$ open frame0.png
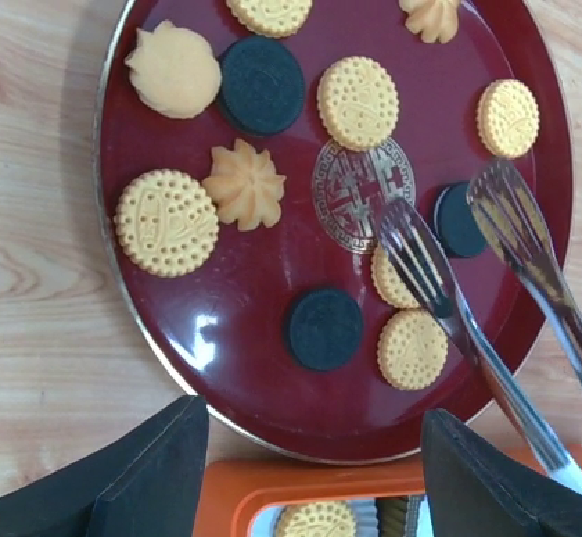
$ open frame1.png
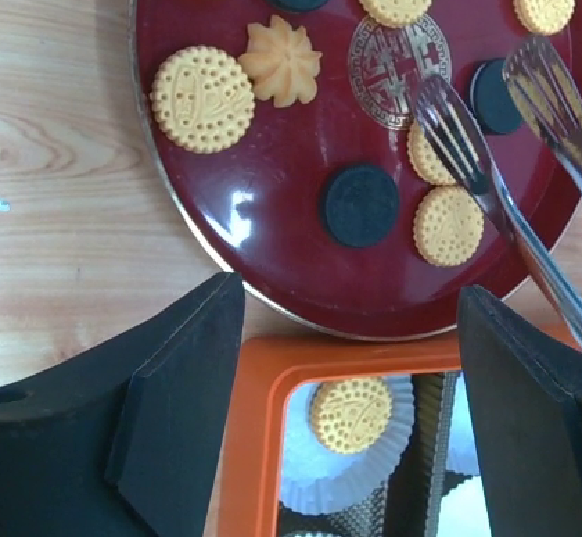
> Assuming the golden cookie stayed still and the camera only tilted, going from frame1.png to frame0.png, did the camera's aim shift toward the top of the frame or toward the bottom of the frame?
toward the top of the frame
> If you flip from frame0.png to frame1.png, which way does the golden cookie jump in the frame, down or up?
up
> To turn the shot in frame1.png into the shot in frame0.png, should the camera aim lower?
no
